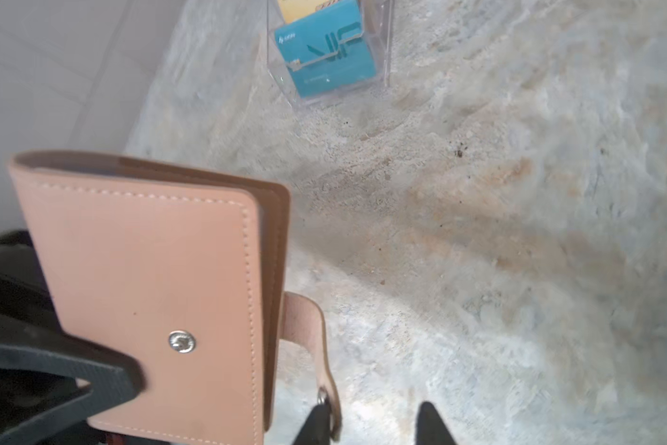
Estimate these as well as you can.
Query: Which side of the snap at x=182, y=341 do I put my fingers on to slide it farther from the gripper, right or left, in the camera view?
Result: right
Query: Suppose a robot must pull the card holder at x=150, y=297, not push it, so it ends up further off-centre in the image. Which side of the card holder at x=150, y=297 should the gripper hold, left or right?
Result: left
